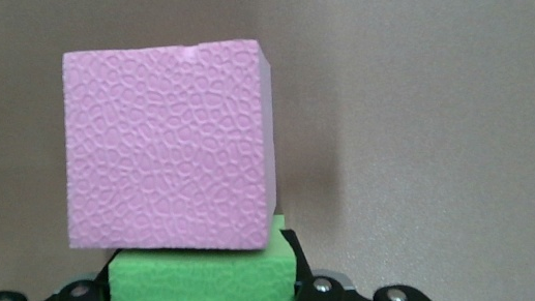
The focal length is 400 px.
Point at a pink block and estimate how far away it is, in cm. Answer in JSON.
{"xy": [170, 153], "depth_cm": 11.6}
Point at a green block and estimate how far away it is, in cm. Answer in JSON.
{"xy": [179, 298], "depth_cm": 11.9}
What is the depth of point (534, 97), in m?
0.163
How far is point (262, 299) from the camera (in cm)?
11.9
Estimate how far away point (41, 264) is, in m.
0.184
